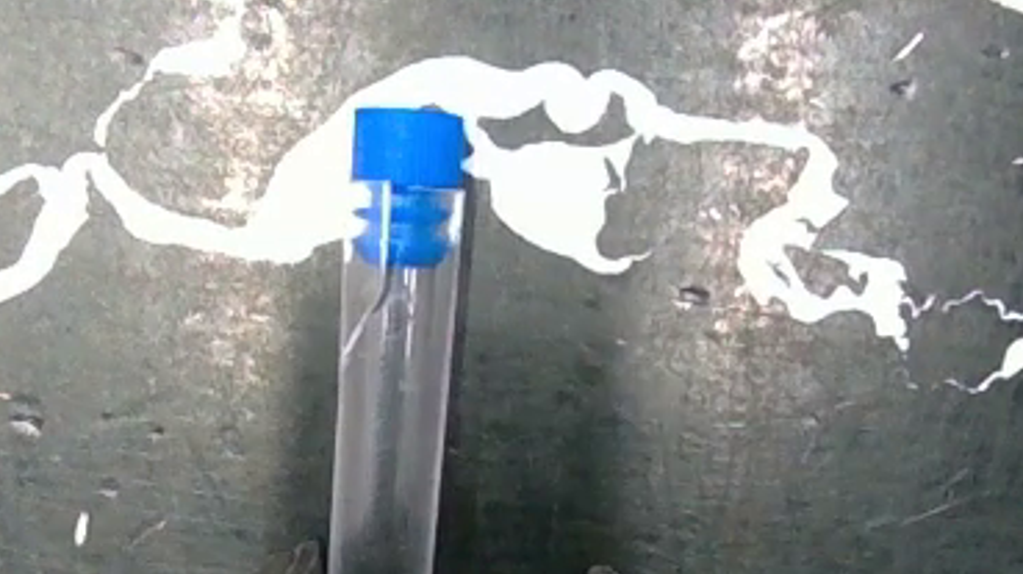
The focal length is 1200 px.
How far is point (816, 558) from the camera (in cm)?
15.1
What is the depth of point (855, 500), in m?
0.149
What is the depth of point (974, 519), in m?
0.149
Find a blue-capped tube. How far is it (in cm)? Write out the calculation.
Location: (395, 439)
Edge pixels: (335, 452), (443, 458)
Size in pixels = sqrt((443 - 335)^2 + (458 - 452)^2) = 108 px
Physical size: about 1.3 cm
Distance = focal length * physical size / size in pixels = 1200 * 1.3 / 108 = 14.4 cm
